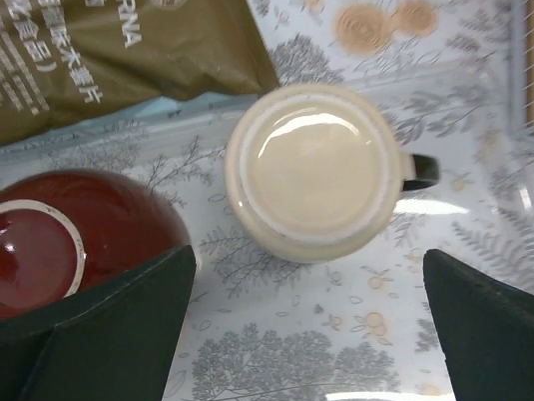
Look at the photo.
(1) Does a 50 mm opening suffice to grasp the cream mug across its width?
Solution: No
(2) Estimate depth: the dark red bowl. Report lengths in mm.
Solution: 168 mm
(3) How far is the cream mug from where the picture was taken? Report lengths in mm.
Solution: 175 mm
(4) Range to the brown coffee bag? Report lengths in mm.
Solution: 216 mm
